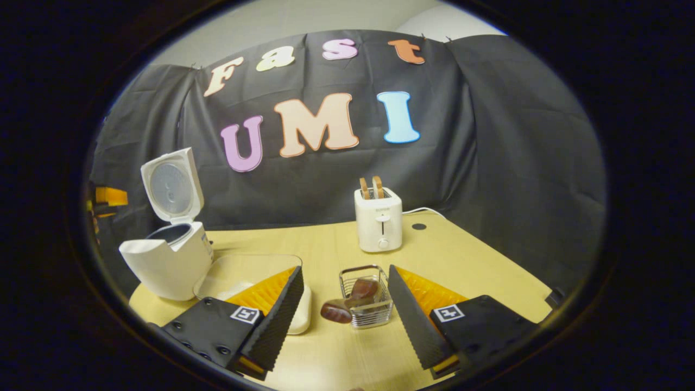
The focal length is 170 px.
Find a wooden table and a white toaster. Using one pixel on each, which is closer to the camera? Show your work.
Wooden table: pixel (467, 260), depth ≈ 37.3 cm
White toaster: pixel (378, 225), depth ≈ 45.9 cm
Comparison: 37.3 < 45.9
Closer to the camera: wooden table
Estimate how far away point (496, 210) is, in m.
0.654
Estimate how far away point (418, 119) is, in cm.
71.5
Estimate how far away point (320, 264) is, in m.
0.457
